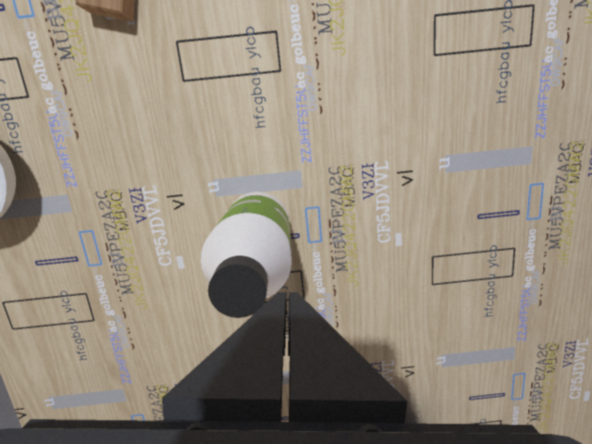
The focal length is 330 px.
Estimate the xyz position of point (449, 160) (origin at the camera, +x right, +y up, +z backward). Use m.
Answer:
(0.134, 0.054, -0.289)

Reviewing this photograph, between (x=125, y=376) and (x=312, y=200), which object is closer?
(x=312, y=200)

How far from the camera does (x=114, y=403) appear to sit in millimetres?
343

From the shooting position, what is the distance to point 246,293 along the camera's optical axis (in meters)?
0.169

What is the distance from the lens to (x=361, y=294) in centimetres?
32.0

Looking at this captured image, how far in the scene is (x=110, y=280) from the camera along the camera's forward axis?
30.8 cm

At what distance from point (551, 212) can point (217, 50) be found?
12.81 inches

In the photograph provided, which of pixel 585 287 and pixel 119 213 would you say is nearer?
pixel 119 213

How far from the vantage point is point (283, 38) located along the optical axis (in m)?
0.260

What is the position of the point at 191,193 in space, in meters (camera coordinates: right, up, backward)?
(-0.092, 0.025, -0.289)

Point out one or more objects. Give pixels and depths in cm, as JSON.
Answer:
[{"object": "bottle", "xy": [247, 254], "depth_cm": 18.1}]

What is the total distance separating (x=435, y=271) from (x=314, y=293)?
4.63 inches

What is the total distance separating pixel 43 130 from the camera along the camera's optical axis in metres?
0.272

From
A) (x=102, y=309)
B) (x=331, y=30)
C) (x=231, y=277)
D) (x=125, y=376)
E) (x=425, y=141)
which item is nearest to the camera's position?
(x=231, y=277)

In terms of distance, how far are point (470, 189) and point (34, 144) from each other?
37.5 centimetres

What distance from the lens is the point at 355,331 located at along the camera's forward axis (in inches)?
12.99

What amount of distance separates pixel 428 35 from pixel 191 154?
215 mm

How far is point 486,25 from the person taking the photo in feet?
0.859
